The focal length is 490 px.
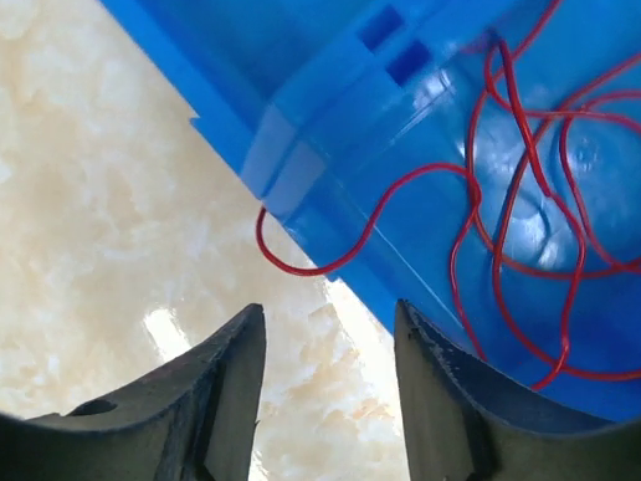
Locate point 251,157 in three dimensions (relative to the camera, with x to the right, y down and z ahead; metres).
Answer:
(-0.022, -0.027, 0.159)

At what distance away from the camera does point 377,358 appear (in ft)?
0.816

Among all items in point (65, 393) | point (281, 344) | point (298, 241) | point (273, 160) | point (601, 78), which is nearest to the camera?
point (273, 160)

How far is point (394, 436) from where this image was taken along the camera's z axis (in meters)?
0.254

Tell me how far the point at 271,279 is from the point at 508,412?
0.613 feet

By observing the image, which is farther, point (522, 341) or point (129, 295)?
point (129, 295)

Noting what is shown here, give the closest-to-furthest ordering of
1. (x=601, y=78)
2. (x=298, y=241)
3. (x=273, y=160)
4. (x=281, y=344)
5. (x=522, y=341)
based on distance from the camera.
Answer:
(x=273, y=160) → (x=298, y=241) → (x=601, y=78) → (x=522, y=341) → (x=281, y=344)

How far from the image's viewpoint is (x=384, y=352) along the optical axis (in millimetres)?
248

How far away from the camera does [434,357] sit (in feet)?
0.322

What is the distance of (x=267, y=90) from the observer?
234mm

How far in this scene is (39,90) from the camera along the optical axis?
0.826 ft

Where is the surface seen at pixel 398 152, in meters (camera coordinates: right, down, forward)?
(0.036, -0.041, 0.226)

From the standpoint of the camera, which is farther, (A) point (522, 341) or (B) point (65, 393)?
(B) point (65, 393)

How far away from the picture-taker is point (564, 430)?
58 millimetres

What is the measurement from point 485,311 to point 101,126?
21.3 cm

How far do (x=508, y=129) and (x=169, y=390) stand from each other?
0.192 m

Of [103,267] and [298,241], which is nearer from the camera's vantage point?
[298,241]

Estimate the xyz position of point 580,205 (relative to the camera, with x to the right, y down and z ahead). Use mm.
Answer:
(121, -16, 219)

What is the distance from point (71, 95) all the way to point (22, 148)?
0.040 metres

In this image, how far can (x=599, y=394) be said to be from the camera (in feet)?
0.612

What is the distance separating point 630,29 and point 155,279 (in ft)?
0.834

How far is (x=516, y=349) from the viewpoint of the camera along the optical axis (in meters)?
0.233

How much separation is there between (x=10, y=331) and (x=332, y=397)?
0.602 ft
